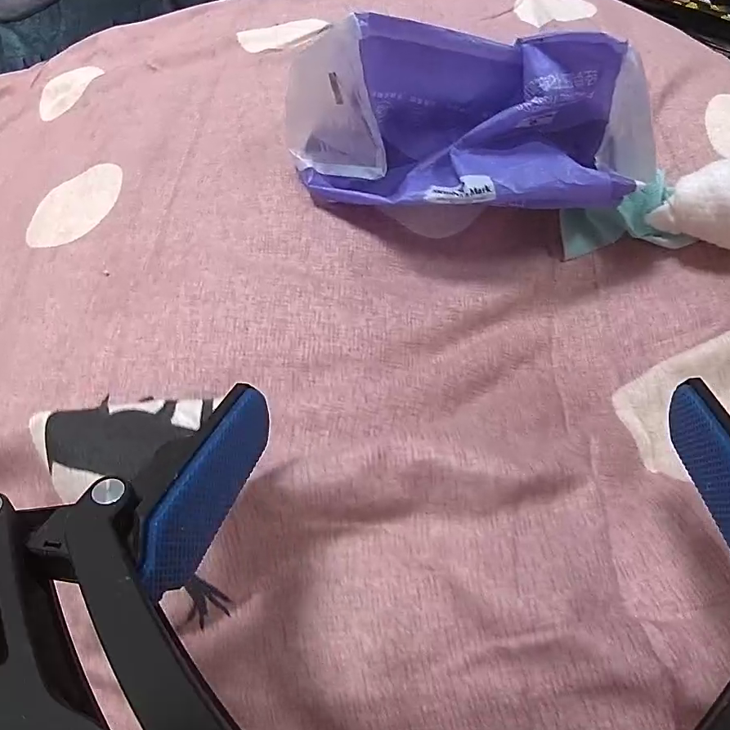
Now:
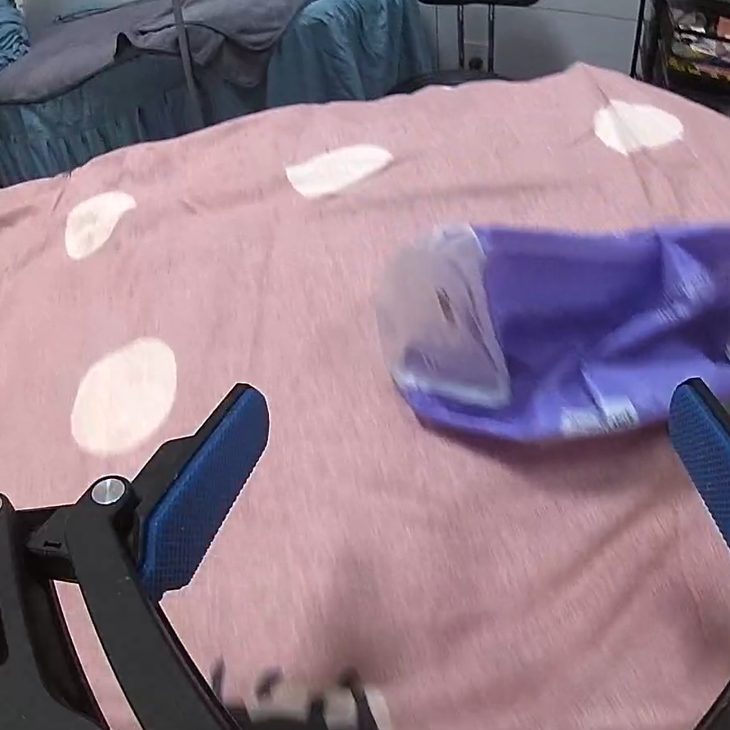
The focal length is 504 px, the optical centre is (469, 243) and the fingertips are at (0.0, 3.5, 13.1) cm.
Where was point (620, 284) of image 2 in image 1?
[489, 83]
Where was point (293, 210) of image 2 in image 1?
[238, 61]
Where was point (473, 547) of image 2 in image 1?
[339, 297]
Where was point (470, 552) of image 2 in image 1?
[336, 301]
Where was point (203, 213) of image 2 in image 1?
[163, 70]
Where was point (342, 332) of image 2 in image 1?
[262, 140]
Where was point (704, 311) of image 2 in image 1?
[566, 116]
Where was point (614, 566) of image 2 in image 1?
[478, 349]
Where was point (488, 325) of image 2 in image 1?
[366, 98]
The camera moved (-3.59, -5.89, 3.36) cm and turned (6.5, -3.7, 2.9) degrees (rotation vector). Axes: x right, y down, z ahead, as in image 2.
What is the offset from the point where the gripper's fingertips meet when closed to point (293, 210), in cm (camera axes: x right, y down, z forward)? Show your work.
In image 1: (238, 61)
Lens distortion: too large to triangulate
Depth by eye ≈ 28.0 cm
Right of the camera ≈ -10.2 cm
Down from the camera ≈ -1.9 cm
From the fingertips = (right, down, depth) - fingertips = (-10.2, -1.9, 28.0) - (0.0, 3.5, 13.1) = (-10.2, -5.4, 14.9) cm
Is that point where the fingertips would close? no
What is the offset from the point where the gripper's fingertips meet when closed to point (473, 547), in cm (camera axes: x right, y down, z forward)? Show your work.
In image 1: (339, 297)
Lens distortion: too large to triangulate
Depth by eye ≈ 14.8 cm
Right of the camera ≈ 0.1 cm
Down from the camera ≈ 10.3 cm
From the fingertips = (right, down, depth) - fingertips = (0.1, 10.3, 14.8) - (0.0, 3.5, 13.1) = (0.1, 6.8, 1.7) cm
Is that point where the fingertips would close? no
